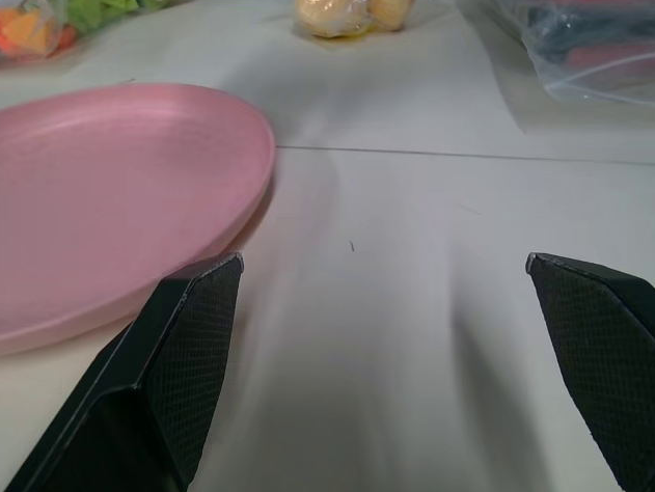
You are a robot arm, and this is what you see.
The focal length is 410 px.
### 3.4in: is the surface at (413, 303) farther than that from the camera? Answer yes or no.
yes

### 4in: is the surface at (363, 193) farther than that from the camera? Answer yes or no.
yes

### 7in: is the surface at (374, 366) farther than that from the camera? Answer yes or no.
no

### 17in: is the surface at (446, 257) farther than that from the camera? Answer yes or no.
no

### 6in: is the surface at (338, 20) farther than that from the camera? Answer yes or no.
yes

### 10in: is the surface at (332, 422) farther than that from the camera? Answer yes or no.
no

